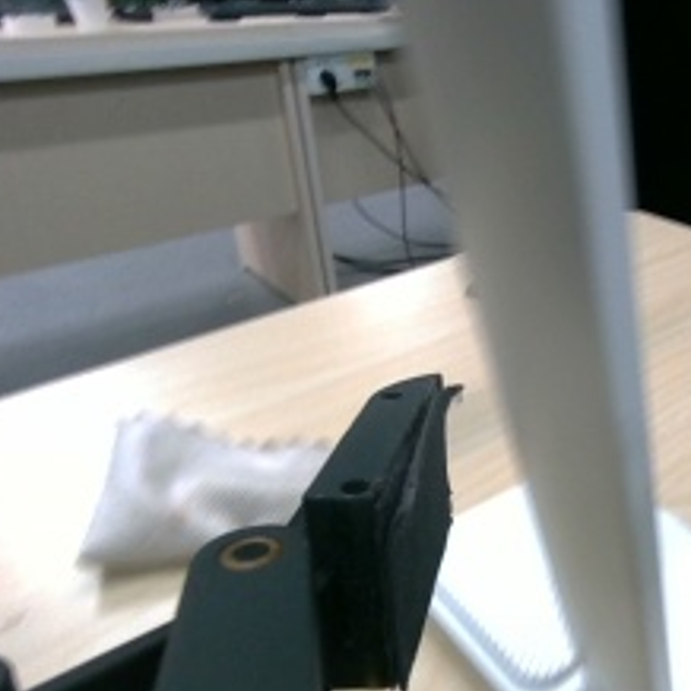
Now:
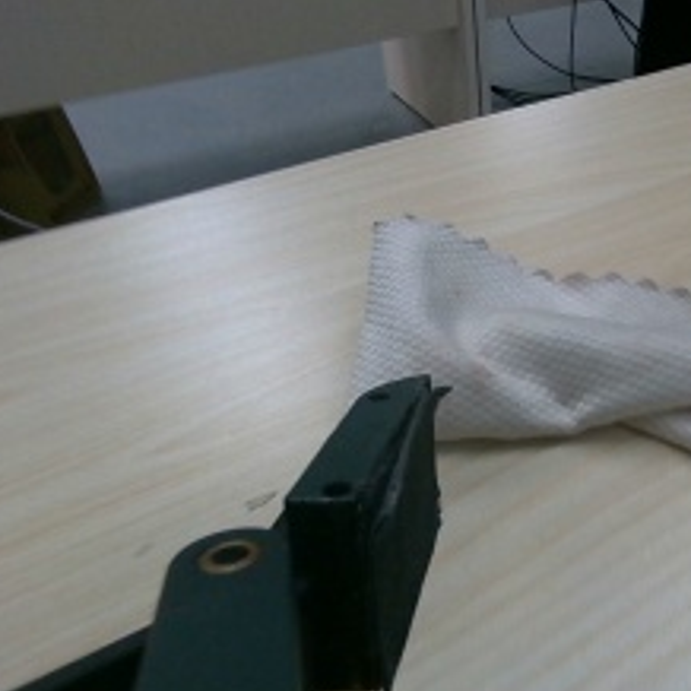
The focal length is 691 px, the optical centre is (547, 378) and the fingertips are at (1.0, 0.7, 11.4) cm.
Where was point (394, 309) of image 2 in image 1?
[119, 483]
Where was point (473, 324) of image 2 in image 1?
[180, 486]
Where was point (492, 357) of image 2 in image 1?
[192, 506]
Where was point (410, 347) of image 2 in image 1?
[125, 508]
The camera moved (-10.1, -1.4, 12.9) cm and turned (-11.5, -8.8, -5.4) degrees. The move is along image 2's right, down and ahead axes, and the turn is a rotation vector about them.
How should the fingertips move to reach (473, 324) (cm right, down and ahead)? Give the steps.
In image 1: (180, 486)
Lens distortion: small
Corrected for the turn = (180, 486) rotated by (11.5, 8.8, 5.4) degrees = (307, 316)
Parallax in x = 307 - 473 = -166 px
Pixels from centre = 307 - 547 = -240 px
Depth = (focal length · move right - pixels from centre · move ahead) / parallax = (691 · (-10.1) - (-240) · 12.9) / (-166) = (-6979.1 - (-3096)) / (-166) = -3883.1 / (-166) = 23.4 cm
Right of the camera = (x - centre x) · depth / focal length = (473 - 547) · 23.4 / 691 = -2.5 cm
Down from the camera = (y - centre y) · depth / focal length = (324 - 378) · 23.4 / 691 = -1.8 cm
From the fingertips = (right, down, depth) - fingertips = (-2.5, -1.8, 23.4) - (1.0, 0.7, 11.4) = (-3.5, -2.5, 12.0) cm
Between the fingers? no
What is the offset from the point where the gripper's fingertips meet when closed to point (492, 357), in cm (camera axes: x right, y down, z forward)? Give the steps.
In image 1: (192, 506)
Lens distortion: small
Corrected for the turn = (192, 506) rotated by (11.5, 8.8, 5.4) degrees = (317, 336)
Parallax in x = 317 - 492 = -175 px
Pixels from centre = 317 - 547 = -230 px
Depth = (focal length · move right - pixels from centre · move ahead) / parallax = (691 · (-10.1) - (-230) · 12.9) / (-175) = (-6979.1 - (-2967)) / (-175) = -4012.1 / (-175) = 22.9 cm
Right of the camera = (x - centre x) · depth / focal length = (492 - 547) · 22.9 / 691 = -1.8 cm
Down from the camera = (y - centre y) · depth / focal length = (357 - 378) · 22.9 / 691 = -0.7 cm
From the fingertips = (right, down, depth) - fingertips = (-1.8, -0.7, 22.9) - (1.0, 0.7, 11.4) = (-2.8, -1.4, 11.5) cm
Between the fingers? no
